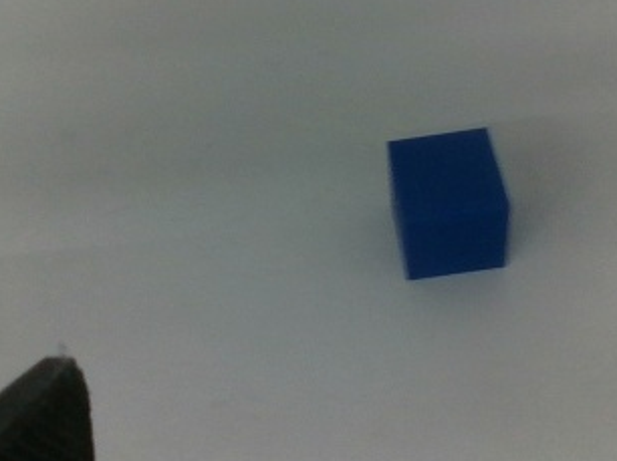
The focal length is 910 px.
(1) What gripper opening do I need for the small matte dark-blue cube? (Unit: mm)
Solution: 52 millimeters or so.
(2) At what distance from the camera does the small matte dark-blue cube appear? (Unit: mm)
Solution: Close to 412 millimeters.
